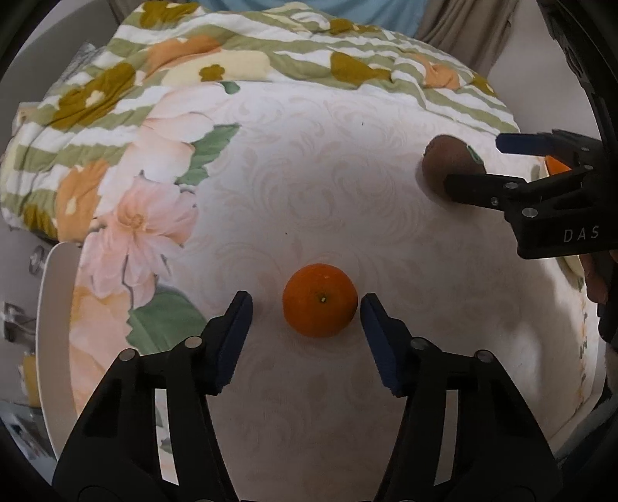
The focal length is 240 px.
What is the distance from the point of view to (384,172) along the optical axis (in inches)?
6.73

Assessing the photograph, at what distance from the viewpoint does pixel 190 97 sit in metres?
0.19

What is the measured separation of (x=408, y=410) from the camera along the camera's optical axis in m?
0.05

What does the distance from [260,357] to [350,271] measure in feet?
0.24

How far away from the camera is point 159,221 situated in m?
0.14

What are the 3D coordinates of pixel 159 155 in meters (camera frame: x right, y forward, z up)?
(-0.120, 0.159, 0.066)

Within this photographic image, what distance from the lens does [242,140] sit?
0.557ft

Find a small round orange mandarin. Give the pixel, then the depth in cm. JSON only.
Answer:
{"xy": [320, 305], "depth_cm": 10.1}

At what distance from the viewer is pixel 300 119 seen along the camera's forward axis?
18.4 centimetres

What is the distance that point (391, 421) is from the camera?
0.10m

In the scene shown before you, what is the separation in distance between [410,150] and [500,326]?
16.8 cm

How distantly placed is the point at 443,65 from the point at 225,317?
3.477 feet

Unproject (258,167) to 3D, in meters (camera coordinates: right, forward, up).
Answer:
(-0.034, 0.161, 0.050)

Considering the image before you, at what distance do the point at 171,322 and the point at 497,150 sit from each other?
0.37 m

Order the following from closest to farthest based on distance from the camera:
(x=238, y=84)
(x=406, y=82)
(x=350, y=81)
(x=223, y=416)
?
(x=223, y=416) → (x=238, y=84) → (x=406, y=82) → (x=350, y=81)

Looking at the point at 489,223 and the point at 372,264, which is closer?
the point at 372,264

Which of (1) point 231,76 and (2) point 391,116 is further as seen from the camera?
(1) point 231,76

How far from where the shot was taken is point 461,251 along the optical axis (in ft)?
0.50
